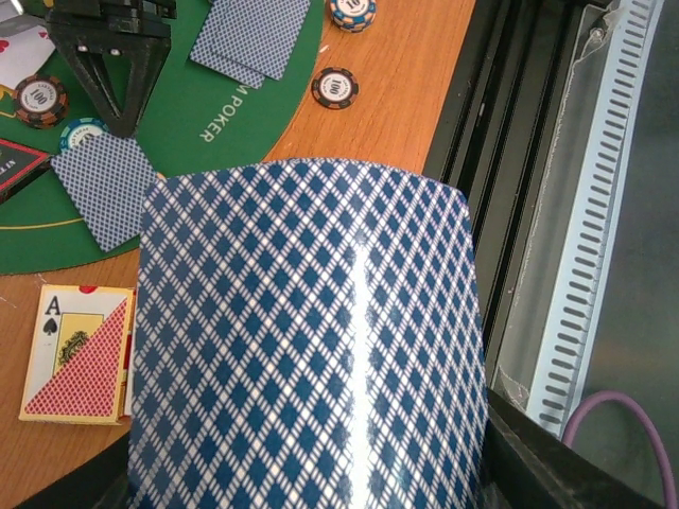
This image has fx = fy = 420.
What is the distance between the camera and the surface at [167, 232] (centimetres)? Estimated at 7.1 centimetres.
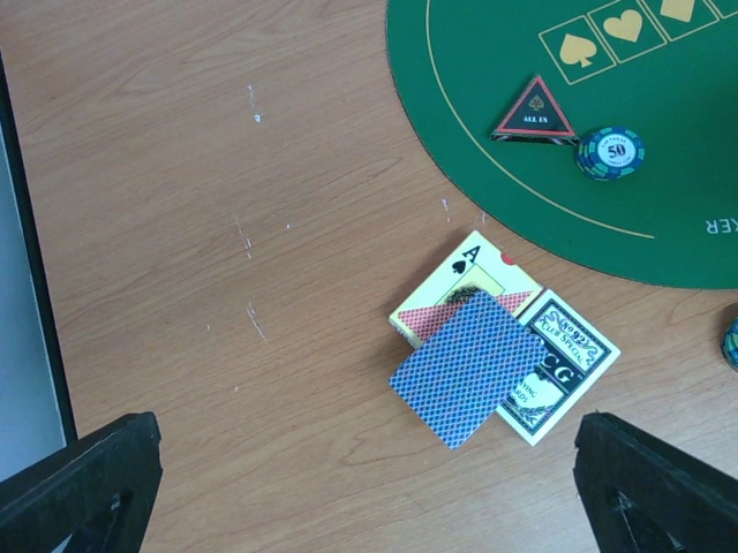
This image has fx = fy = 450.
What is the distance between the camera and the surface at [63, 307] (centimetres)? Estimated at 37.9 centimetres.
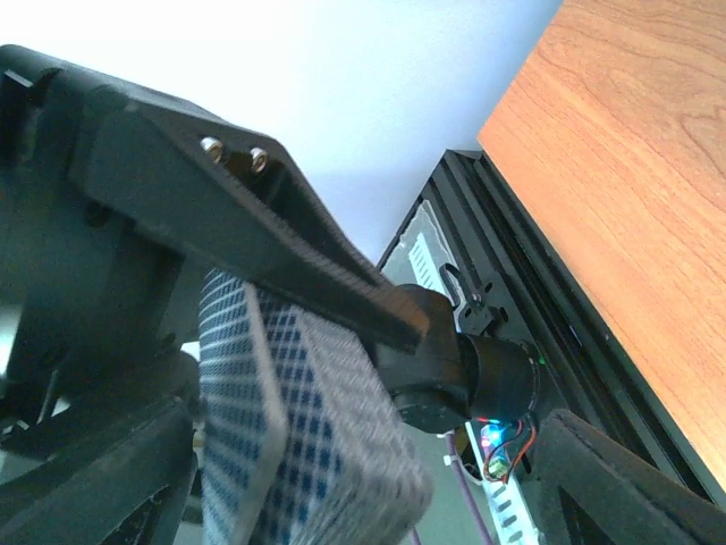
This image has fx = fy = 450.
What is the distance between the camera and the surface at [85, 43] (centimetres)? Estimated at 40.8 centimetres.
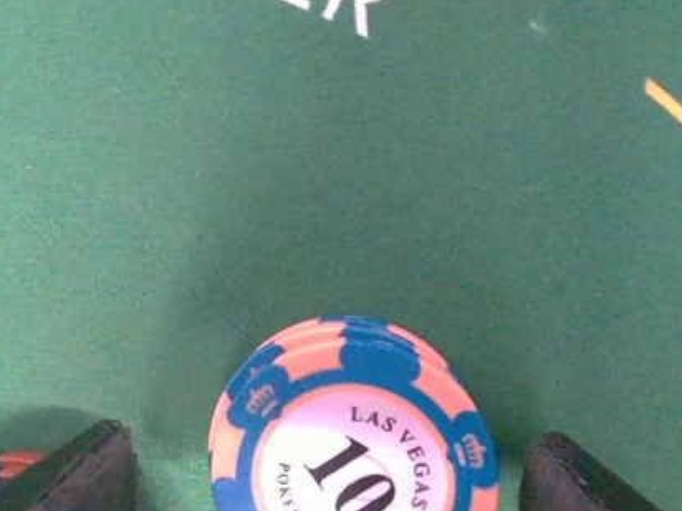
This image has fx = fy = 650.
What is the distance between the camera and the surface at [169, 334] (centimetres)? Estimated at 10.1 centimetres.
